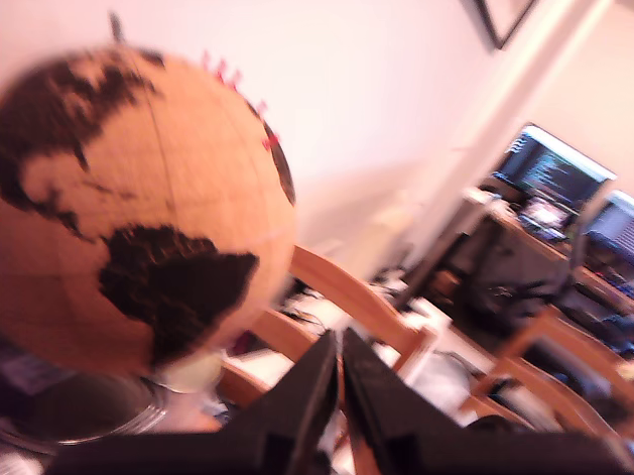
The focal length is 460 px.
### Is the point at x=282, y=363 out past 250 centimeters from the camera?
no

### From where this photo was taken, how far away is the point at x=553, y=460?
About 5 centimeters from the camera.

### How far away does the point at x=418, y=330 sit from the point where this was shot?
69 centimeters from the camera.

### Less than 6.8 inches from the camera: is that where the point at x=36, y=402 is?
no

